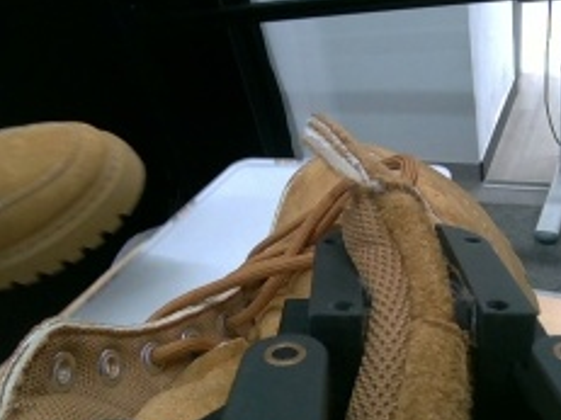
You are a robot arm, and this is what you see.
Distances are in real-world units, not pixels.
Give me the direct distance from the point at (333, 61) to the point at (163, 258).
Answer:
Best guess: 123.7 cm.
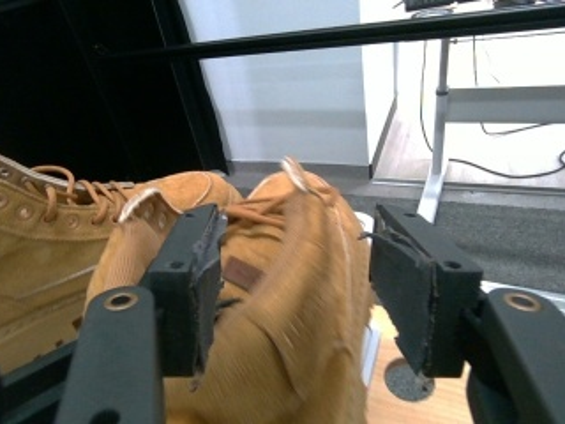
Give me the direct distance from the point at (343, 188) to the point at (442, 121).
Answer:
Best guess: 48.4 cm.
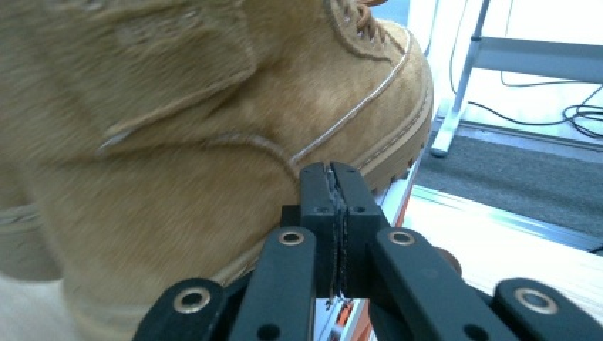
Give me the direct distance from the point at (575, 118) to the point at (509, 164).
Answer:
Best guess: 50.6 cm.
